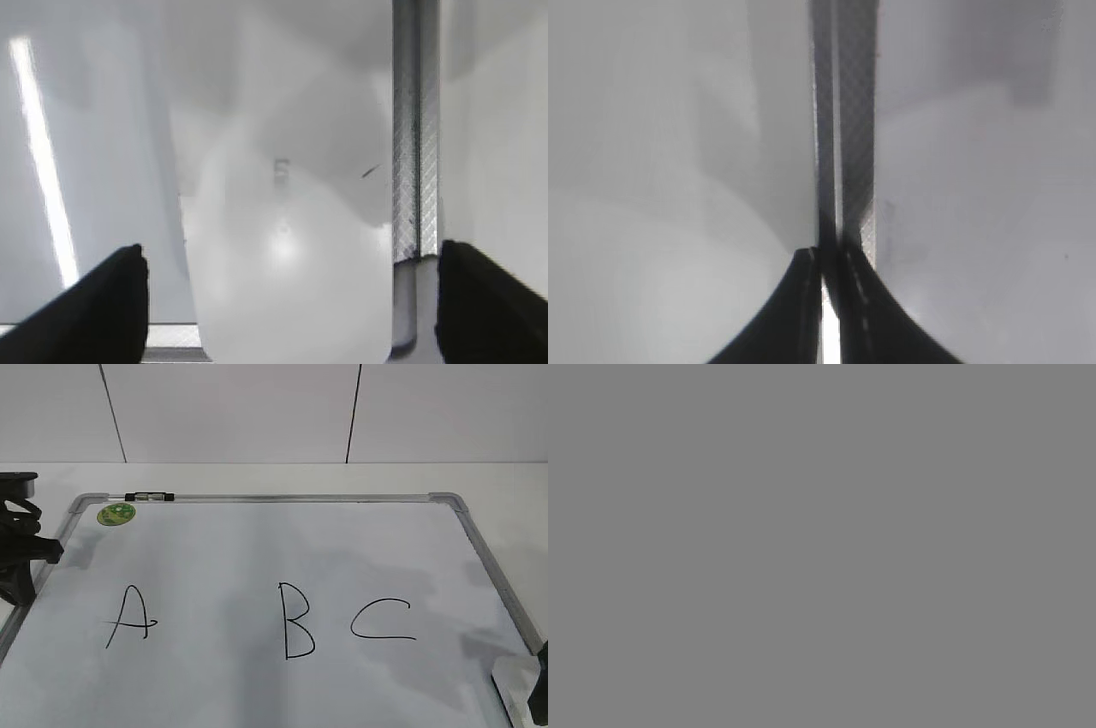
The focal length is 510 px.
> Is the separation between the eraser seen at (284, 157) and the tool tip below 9 centimeters? (Y/N)
Y.
